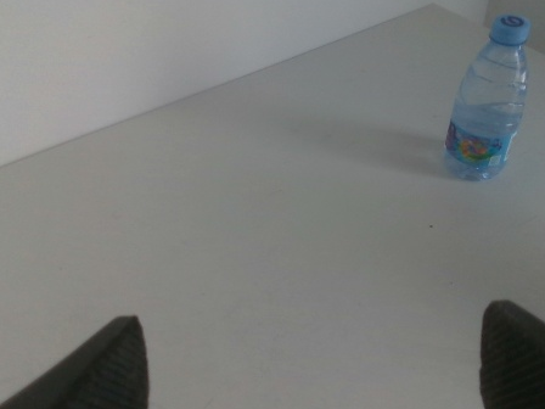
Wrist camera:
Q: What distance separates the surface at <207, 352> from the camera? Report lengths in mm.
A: Somewhere near 439 mm.
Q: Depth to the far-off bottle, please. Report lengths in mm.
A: Roughly 502 mm.
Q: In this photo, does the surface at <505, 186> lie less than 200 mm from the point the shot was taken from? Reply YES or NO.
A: NO.
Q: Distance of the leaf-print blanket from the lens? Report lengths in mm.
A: There isn't a leaf-print blanket in this view.
